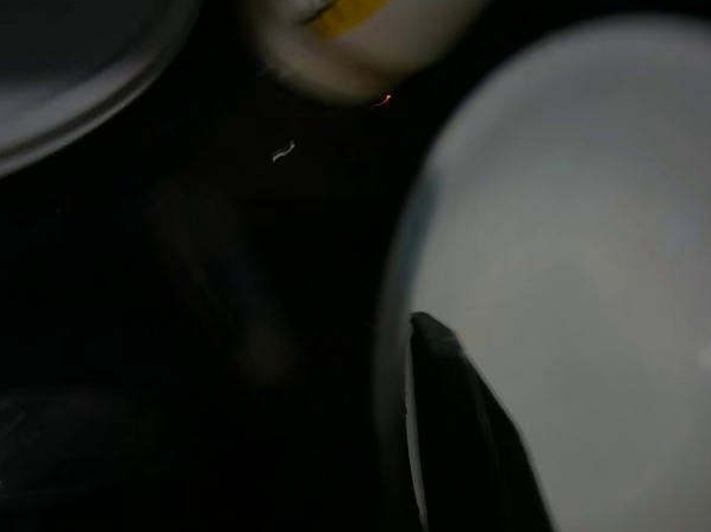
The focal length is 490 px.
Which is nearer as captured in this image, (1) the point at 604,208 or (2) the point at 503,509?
(2) the point at 503,509

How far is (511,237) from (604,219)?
1.30 inches

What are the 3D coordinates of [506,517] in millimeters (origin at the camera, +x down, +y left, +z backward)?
(33, -20, -62)

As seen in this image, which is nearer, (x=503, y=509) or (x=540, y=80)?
(x=503, y=509)

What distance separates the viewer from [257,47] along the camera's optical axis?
6.17 inches

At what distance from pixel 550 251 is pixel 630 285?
32 mm

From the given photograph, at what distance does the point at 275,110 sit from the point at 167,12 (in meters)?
0.040

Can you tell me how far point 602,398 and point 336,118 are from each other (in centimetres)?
12.0

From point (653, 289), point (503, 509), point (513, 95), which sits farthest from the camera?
point (653, 289)

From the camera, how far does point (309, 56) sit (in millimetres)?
156

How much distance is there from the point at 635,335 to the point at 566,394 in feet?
0.100

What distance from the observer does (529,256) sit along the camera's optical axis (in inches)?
5.12

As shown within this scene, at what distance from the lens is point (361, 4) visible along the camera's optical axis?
13.4cm

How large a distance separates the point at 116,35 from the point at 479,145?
9.4 cm

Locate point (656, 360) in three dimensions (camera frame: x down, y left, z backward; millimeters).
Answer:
(29, -92, -146)

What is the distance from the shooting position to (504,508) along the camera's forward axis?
2.48 inches

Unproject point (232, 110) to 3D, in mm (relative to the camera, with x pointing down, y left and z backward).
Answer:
(-48, 38, -149)

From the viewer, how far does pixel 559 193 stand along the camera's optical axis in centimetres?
13.1

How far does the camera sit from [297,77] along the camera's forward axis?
6.35 inches

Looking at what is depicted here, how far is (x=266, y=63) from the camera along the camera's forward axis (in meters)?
0.158

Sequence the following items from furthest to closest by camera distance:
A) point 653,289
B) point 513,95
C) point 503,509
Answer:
1. point 653,289
2. point 513,95
3. point 503,509

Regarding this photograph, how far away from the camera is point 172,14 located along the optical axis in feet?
0.433

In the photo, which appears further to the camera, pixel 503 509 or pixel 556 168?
pixel 556 168
